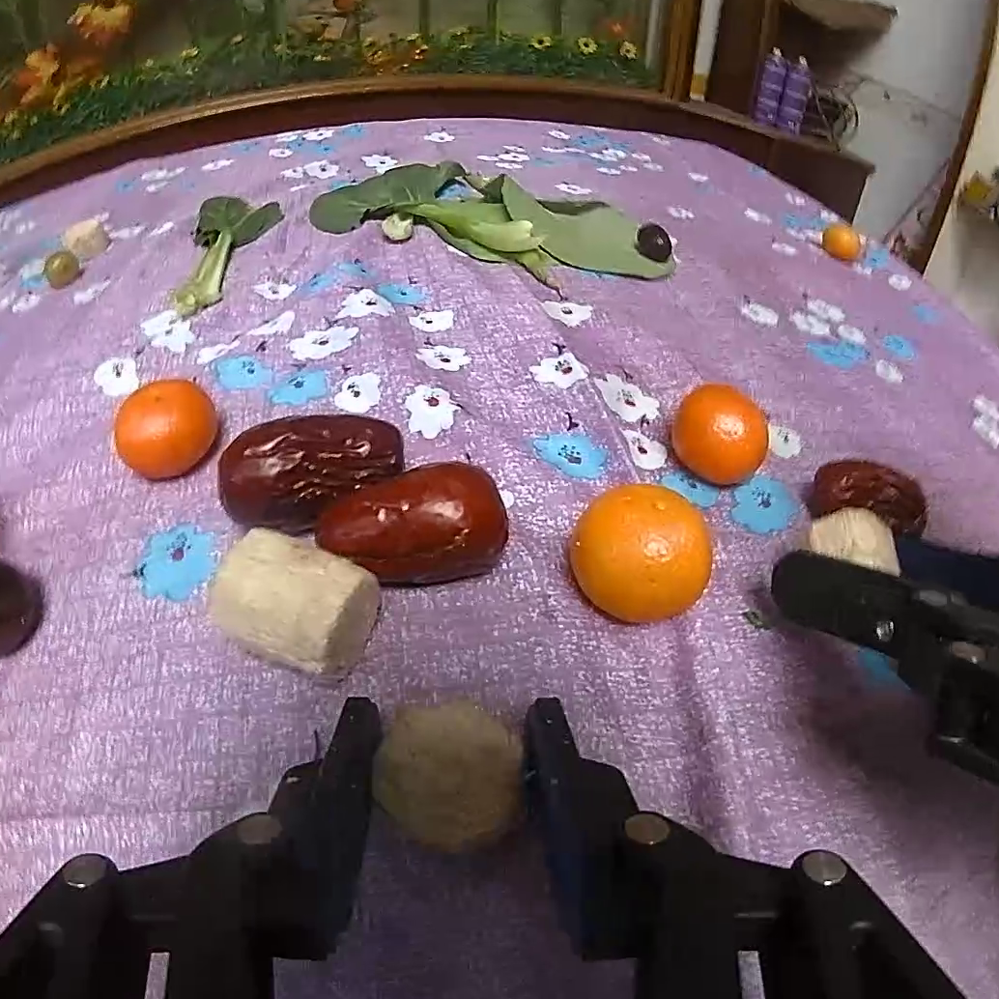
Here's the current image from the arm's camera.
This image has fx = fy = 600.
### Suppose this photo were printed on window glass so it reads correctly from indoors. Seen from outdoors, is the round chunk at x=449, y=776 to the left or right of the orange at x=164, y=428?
Left

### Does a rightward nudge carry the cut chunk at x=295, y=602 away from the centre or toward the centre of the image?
Toward the centre

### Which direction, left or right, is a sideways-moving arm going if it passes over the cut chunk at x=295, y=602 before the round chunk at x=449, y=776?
Right

